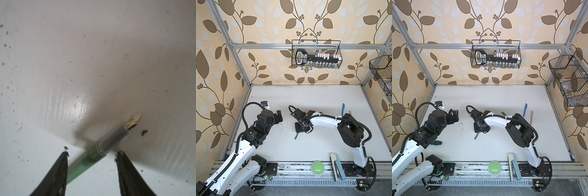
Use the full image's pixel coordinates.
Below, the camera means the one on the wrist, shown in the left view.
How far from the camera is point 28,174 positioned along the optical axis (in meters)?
0.137

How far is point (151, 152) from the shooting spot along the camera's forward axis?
0.307 ft

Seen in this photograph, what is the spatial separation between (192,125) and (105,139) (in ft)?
0.208

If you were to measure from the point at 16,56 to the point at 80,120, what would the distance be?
0.246ft

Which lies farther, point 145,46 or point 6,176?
point 6,176

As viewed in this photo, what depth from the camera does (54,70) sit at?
0.086 metres

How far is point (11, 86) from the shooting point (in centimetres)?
9.9

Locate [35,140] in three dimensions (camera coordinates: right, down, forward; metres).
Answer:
(-0.067, 0.042, 0.116)

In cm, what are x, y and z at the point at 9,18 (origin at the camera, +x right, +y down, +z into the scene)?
(-6.8, -5.8, 8.0)

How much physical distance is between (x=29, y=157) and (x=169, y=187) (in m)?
0.145

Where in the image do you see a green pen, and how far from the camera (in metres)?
(85,163), 0.108 metres

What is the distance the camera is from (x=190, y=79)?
0.234 ft

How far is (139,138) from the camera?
92mm

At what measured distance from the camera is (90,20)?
70mm

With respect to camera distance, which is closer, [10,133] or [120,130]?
[120,130]

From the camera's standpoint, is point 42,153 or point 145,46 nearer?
point 145,46

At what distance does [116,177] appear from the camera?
0.361 ft
